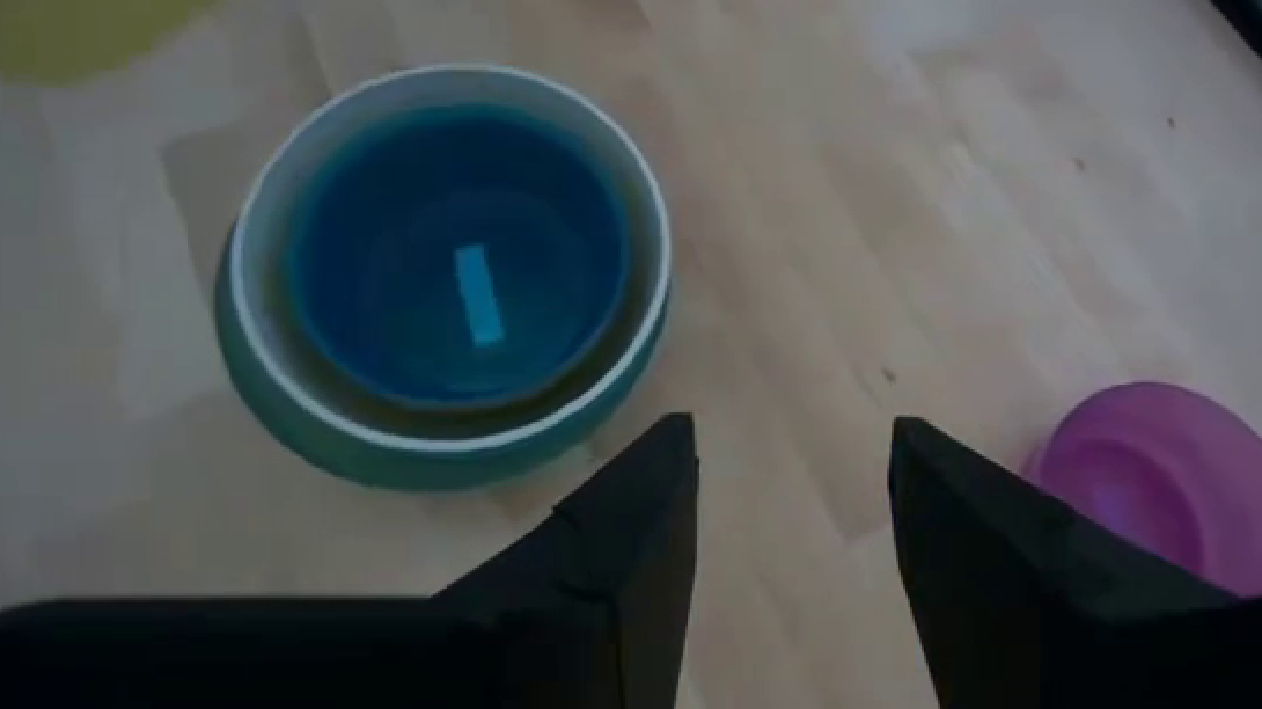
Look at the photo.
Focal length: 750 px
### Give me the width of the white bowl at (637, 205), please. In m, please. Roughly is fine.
0.16 metres

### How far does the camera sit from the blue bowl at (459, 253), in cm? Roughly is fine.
31 centimetres

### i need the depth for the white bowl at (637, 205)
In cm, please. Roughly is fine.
29 centimetres

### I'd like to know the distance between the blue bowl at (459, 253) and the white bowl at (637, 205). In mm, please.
82 millimetres

